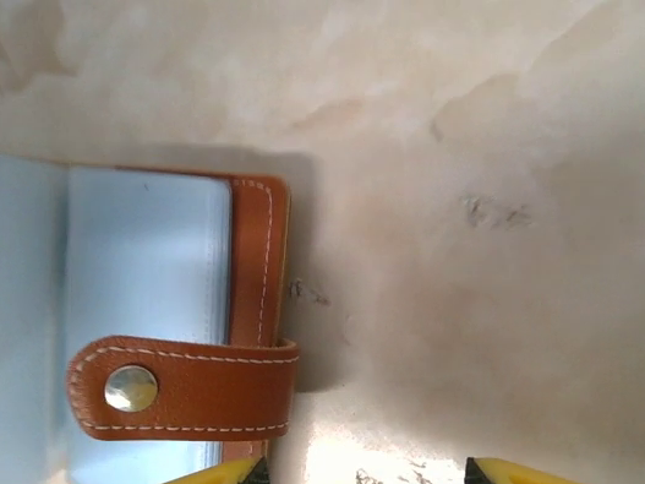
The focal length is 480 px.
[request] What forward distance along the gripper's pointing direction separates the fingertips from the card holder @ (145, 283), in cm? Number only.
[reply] 5.1
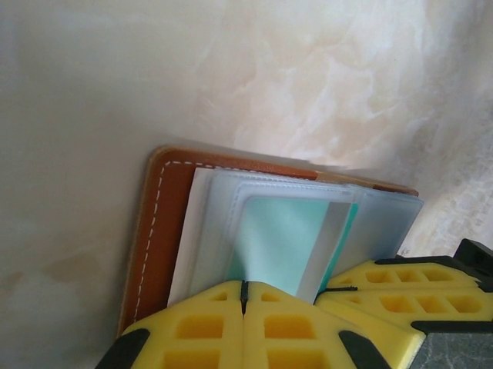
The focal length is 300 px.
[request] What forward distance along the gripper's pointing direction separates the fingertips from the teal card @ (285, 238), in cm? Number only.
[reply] 1.2
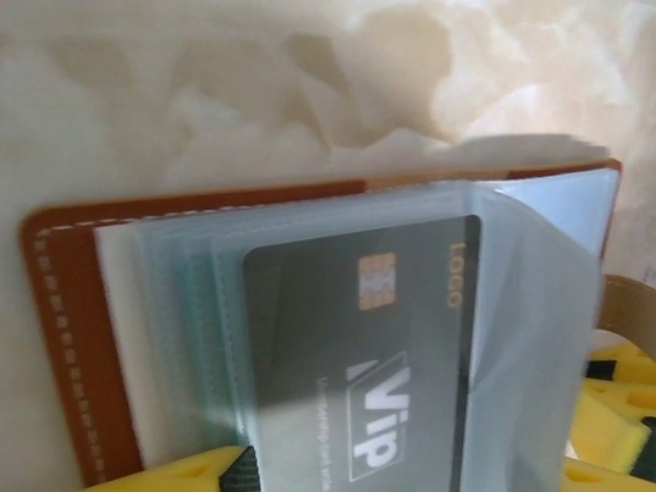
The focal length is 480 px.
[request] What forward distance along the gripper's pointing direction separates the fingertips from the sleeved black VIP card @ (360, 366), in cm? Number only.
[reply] 1.6
